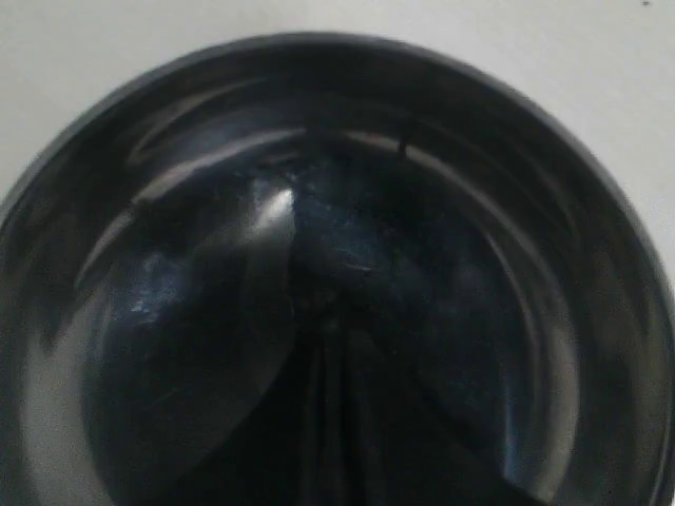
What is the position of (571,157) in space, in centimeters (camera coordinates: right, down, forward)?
(8.1, -2.6, 18.0)

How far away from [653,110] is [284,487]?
0.591ft

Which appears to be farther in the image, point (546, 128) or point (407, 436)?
point (546, 128)

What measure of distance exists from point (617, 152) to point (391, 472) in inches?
6.15

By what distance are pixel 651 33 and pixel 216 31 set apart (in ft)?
0.493

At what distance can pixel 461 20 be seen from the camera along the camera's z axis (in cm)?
18.3

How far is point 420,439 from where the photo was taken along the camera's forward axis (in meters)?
0.075

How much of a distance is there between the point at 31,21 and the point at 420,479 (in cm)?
20.3

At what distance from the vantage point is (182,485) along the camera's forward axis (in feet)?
0.204

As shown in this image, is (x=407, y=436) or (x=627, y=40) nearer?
(x=407, y=436)

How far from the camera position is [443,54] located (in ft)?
0.595

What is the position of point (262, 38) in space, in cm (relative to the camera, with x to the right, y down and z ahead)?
(-2.5, -6.6, 17.9)

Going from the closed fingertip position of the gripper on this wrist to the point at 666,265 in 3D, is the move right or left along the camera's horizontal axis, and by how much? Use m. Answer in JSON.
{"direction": "right", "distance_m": 0.113}

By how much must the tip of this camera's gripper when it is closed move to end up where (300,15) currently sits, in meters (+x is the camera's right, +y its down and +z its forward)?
(-0.012, -0.107, 0.062)

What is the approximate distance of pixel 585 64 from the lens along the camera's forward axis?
0.594 feet

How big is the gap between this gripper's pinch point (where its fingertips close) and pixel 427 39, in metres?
0.121

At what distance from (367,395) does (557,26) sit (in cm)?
15.4

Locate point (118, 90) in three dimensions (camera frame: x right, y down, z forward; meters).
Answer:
(-0.076, -0.050, 0.183)

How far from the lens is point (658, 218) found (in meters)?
0.179

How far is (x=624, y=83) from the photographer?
0.592 ft

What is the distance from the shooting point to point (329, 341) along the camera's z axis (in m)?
0.112

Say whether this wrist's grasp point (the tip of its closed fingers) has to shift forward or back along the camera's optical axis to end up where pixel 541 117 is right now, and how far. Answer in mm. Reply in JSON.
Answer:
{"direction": "forward", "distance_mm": 61}

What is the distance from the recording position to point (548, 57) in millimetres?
182

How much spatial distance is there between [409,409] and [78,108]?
0.162 m

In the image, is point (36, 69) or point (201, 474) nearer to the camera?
point (201, 474)
